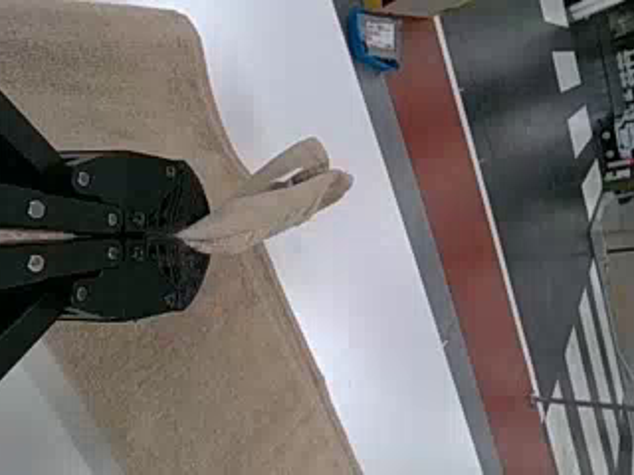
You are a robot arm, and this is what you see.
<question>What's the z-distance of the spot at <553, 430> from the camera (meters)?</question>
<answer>3.356 m.</answer>
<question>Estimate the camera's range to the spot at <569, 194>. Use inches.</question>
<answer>Somewhere near 195.6 in.</answer>
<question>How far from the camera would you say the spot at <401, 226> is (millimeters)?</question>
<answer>About 549 mm from the camera.</answer>
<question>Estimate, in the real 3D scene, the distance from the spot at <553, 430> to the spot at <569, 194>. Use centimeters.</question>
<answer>The distance is about 289.7 cm.</answer>
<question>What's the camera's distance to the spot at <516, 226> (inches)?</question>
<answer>I'd estimate 134.7 in.</answer>
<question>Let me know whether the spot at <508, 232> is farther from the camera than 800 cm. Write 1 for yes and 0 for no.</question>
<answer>0</answer>
